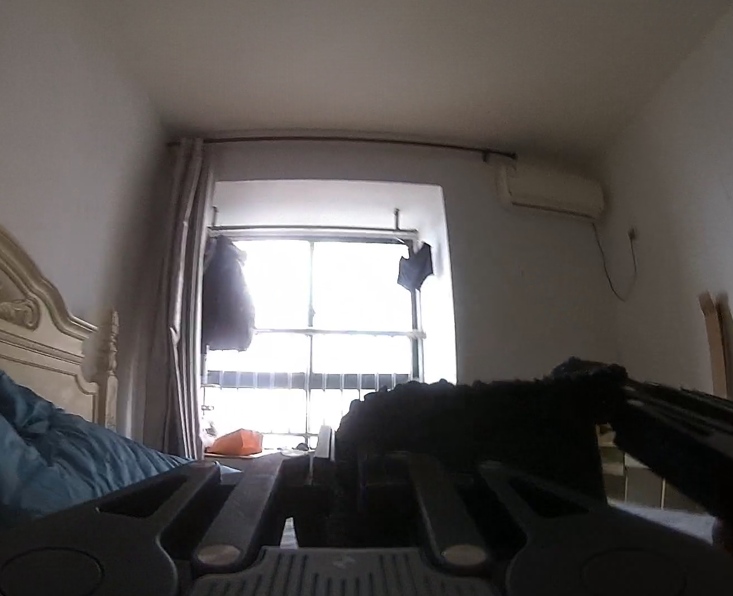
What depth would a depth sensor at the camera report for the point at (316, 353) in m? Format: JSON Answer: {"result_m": 2.87}
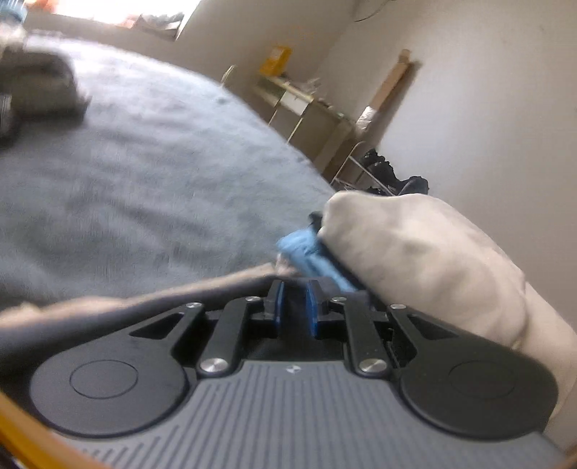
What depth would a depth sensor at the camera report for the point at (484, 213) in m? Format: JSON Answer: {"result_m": 1.16}
